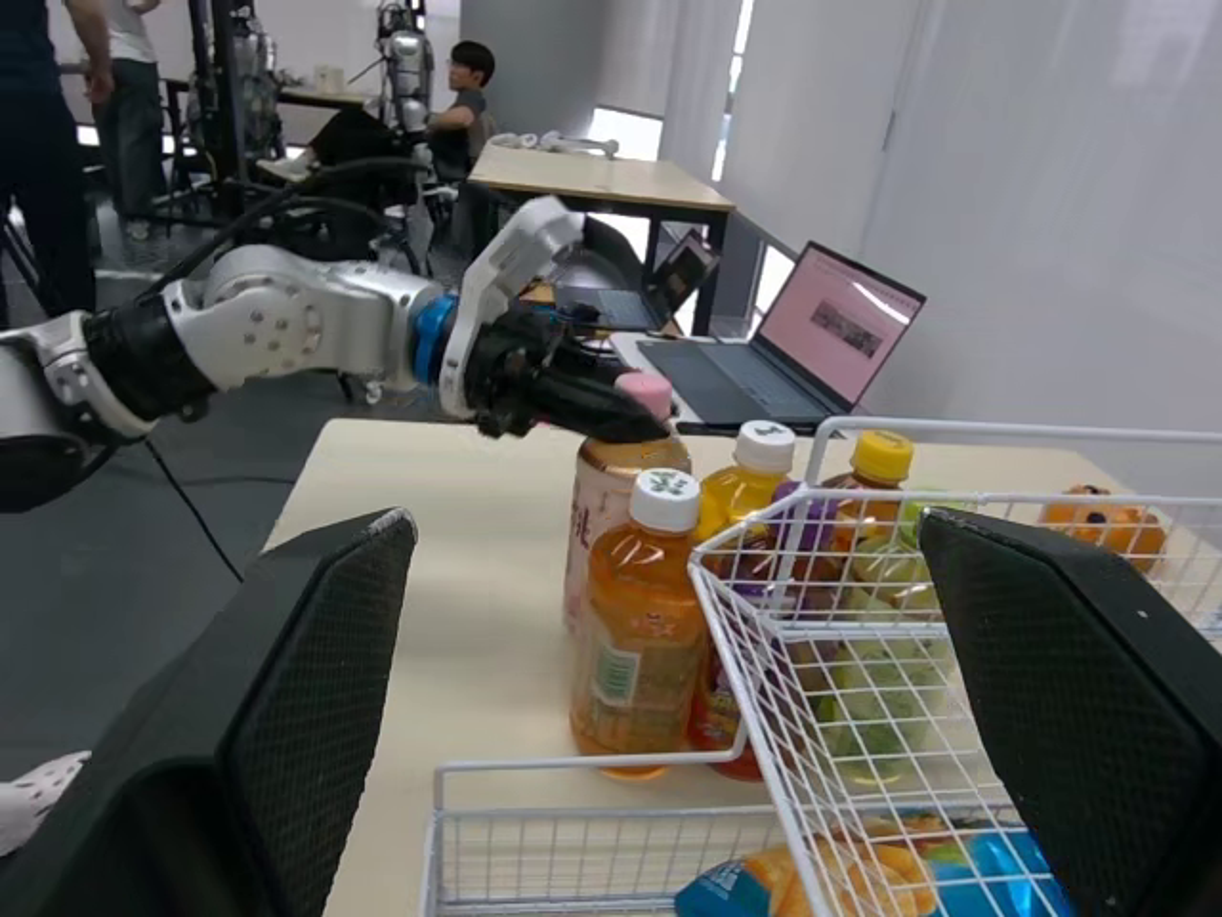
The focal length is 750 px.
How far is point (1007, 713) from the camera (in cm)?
8.4
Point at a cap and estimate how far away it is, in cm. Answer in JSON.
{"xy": [663, 495], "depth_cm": 33.1}
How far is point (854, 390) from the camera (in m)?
1.178
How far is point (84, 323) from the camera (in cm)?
36.6
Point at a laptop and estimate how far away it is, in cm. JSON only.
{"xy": [837, 319], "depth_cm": 124.6}
